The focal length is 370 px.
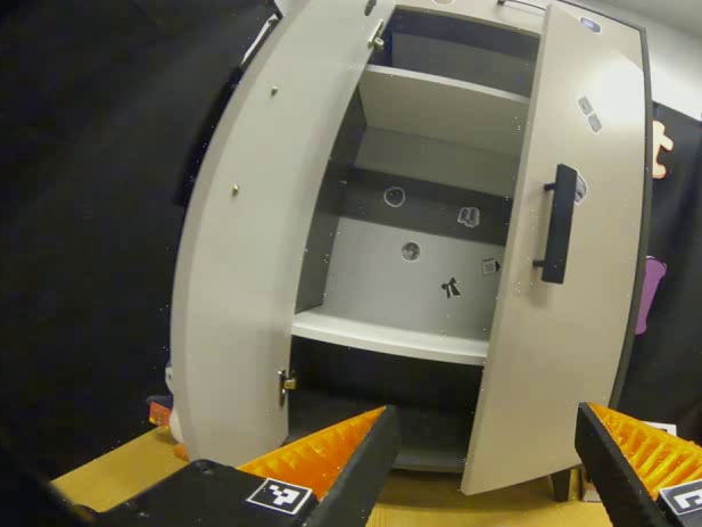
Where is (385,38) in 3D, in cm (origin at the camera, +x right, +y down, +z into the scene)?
(2.0, -46.5, 55.7)

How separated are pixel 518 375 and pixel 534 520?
36.4 cm

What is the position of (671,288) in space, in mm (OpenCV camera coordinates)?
(1027, 111, 844)

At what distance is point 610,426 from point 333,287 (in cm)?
67.7

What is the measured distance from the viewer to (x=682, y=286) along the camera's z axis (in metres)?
0.83

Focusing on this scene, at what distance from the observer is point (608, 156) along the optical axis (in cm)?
38.6

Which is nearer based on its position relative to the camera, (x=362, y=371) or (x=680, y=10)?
(x=362, y=371)

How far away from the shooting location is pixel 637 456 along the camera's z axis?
0.07 m

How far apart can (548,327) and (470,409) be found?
1.374 feet

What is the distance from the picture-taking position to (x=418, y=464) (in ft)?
1.51

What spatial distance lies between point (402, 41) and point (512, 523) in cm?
102.1

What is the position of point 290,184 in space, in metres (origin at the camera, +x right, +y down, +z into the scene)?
(-0.069, -0.092, 0.384)

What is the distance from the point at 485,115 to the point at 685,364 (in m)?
1.21

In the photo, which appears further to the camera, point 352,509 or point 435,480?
point 435,480

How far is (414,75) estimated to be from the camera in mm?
502

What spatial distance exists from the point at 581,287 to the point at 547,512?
474 mm

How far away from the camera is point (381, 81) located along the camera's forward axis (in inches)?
20.99

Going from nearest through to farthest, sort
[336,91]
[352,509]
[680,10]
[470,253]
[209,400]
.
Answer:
[352,509]
[209,400]
[336,91]
[470,253]
[680,10]

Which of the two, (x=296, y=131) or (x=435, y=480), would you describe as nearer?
(x=296, y=131)

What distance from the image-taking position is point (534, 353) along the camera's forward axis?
368mm

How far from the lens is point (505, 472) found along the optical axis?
14.69 inches

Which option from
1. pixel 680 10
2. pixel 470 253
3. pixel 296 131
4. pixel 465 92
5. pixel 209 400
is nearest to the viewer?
pixel 209 400

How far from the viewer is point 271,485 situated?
0.273 feet
